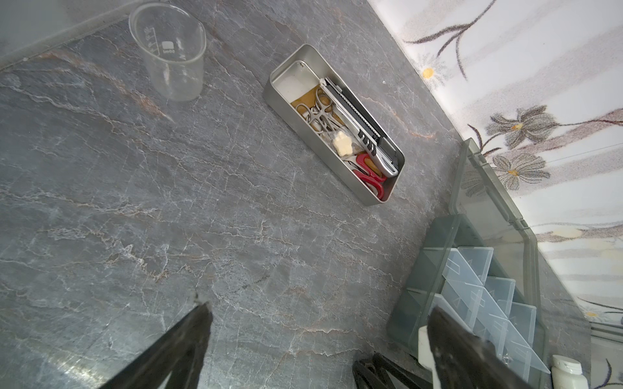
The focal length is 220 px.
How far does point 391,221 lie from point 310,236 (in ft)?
0.43

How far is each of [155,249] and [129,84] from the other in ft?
0.45

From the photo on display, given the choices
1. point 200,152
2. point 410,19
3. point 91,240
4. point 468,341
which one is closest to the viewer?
point 468,341

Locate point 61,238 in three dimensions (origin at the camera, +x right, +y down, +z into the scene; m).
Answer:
(-0.186, 0.031, 0.158)

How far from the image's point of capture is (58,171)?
0.16 meters

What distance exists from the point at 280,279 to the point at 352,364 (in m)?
0.13

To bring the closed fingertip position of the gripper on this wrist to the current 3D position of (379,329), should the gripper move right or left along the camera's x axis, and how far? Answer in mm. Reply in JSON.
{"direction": "right", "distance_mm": 78}

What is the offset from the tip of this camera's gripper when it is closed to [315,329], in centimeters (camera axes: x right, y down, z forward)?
(-0.2, 8.8, 14.0)

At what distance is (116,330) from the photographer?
16.3cm

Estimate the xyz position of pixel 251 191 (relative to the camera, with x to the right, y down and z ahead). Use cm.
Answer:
(-6.8, -0.1, 22.7)

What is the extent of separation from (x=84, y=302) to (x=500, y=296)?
498 millimetres

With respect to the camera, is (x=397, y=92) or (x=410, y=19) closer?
(x=397, y=92)

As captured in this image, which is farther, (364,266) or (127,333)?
(364,266)

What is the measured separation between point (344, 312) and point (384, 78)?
336 mm

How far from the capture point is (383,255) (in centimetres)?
29.6

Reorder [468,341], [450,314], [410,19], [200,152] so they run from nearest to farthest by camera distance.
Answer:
[468,341] < [200,152] < [450,314] < [410,19]

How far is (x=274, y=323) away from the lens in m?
0.22

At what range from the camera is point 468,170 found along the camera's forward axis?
1.388 ft

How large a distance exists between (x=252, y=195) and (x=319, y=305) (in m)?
0.14

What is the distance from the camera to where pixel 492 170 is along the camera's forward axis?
46.8 cm

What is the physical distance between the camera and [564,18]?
307mm

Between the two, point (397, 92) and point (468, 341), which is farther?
point (397, 92)

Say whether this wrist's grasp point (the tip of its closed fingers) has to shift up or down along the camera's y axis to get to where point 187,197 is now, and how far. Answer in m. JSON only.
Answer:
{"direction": "up", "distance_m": 0.046}

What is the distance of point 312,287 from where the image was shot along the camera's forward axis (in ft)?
0.79

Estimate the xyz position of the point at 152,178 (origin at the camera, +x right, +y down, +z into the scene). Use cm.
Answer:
(-14.3, -1.2, 18.9)

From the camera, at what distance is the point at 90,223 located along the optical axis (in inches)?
6.54

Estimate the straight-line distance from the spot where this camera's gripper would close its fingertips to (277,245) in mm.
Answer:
142
